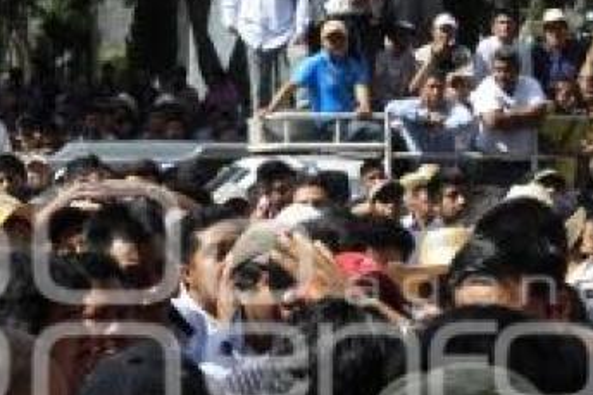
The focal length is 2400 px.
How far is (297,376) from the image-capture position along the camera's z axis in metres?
5.33

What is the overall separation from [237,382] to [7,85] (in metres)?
30.9

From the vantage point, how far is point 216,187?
50.2 feet

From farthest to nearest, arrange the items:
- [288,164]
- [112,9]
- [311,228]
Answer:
[112,9], [288,164], [311,228]

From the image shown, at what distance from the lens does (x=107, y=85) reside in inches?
1523

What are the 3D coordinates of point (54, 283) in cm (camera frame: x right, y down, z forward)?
(-64, 23, 637)

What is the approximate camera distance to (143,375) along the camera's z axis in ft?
14.7

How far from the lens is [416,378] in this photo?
3.93 metres

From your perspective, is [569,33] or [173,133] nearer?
[569,33]

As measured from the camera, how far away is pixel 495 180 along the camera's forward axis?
15680mm

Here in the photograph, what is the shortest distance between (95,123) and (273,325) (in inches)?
817

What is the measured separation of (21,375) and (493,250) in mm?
2159

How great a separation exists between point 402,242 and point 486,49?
786 cm

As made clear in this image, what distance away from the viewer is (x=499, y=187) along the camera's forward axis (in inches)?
597

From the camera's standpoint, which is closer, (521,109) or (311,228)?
(311,228)

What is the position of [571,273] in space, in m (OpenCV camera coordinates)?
(1.09, 0.30, 9.49)

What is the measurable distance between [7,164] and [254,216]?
3023 mm

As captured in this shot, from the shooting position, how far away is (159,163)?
16.9m

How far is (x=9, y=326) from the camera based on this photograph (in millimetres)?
5902

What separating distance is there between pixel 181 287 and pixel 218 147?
31.7 feet

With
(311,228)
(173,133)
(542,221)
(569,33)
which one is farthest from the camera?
(173,133)

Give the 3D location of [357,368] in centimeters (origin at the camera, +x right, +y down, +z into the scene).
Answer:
(13, 35, 495)

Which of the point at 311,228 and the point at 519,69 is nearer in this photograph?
the point at 311,228
